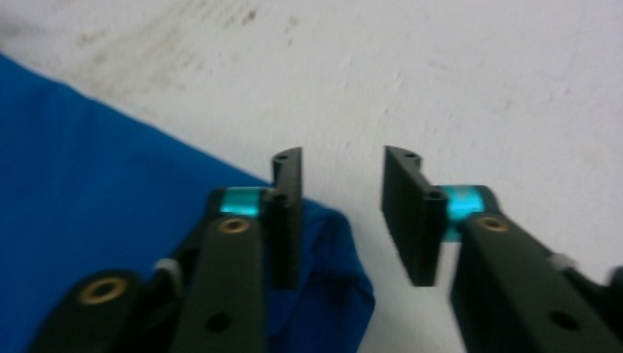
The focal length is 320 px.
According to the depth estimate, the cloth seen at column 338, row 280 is 105mm from the camera.
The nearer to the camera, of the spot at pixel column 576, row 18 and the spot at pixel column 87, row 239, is the spot at pixel column 87, row 239.
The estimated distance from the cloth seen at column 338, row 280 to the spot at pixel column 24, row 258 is 125mm.
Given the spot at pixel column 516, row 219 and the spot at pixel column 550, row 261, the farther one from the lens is the spot at pixel column 516, row 219.
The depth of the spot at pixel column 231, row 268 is 59mm.
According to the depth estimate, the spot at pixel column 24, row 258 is 126mm from the camera.
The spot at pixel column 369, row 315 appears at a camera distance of 104mm.
